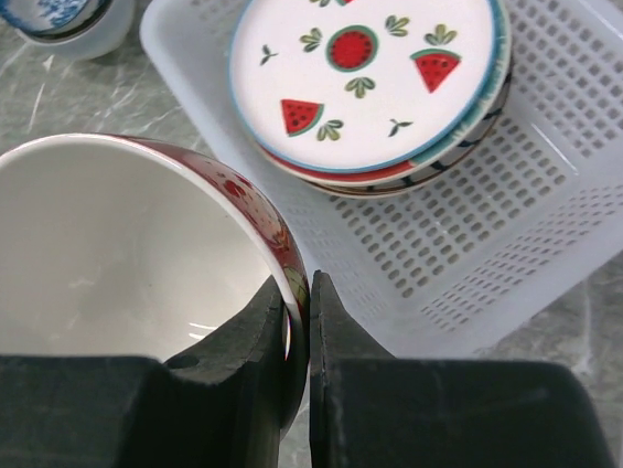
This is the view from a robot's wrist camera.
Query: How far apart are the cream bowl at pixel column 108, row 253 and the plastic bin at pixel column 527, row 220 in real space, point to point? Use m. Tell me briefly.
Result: Approximately 0.317 m.
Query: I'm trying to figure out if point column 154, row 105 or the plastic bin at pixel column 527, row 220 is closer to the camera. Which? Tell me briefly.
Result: Looks like the plastic bin at pixel column 527, row 220.
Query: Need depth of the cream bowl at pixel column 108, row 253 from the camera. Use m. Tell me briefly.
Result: Maybe 0.171 m.
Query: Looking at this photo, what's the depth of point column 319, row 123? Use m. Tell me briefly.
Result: Estimated at 0.333 m.
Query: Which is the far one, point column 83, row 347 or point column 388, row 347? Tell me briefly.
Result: Point column 388, row 347 is further away.
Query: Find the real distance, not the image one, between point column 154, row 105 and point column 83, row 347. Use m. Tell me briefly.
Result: Estimated: 0.338 m.
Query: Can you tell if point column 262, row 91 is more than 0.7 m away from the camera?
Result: no
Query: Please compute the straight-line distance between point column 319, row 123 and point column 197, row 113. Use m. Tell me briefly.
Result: Somewhere around 0.091 m.
